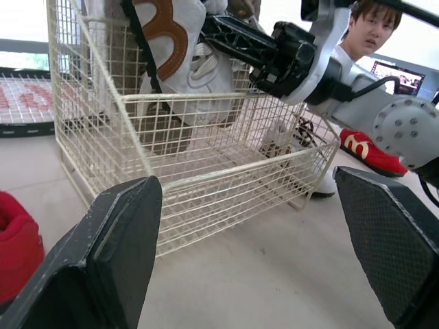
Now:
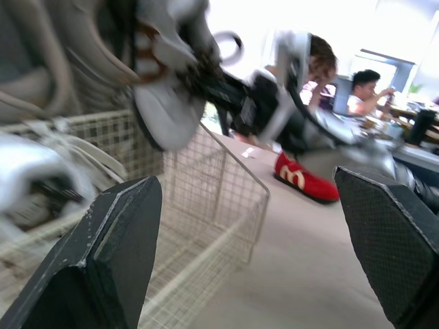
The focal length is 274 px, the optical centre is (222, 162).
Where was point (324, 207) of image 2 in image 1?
[385, 179]
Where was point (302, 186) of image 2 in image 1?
[364, 157]
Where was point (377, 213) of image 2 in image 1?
on the gripper
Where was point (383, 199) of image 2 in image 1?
on the gripper
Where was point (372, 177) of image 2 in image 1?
on the gripper
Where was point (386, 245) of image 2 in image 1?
on the gripper
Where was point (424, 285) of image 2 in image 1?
on the gripper
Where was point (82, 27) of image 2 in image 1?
out of view
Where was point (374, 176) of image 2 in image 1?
on the gripper
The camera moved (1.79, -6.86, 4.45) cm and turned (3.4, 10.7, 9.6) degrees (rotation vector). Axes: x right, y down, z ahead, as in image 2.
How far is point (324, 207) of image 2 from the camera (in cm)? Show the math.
Same point in image 1: (385, 179)
Lens distortion: small
With the camera's turn undone = (385, 179) rotated by (-3.4, -10.7, -9.6) degrees = (324, 172)
Parallax in y = 172 - 207 = -35 px
Pixels from centre = 172 - 162 = 10 px
Depth = (focal length * move down - pixels from centre * move ahead) / parallax = (274 * (-6.86) - 10 * 4.45) / (-35) = (-1879.64 - 44.5) / (-35) = -1924.14 / (-35) = 55.0 cm
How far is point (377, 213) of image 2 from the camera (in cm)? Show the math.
Same point in image 1: it moves with the camera, so can't triangulate
Depth by eye ~ 7.4 cm
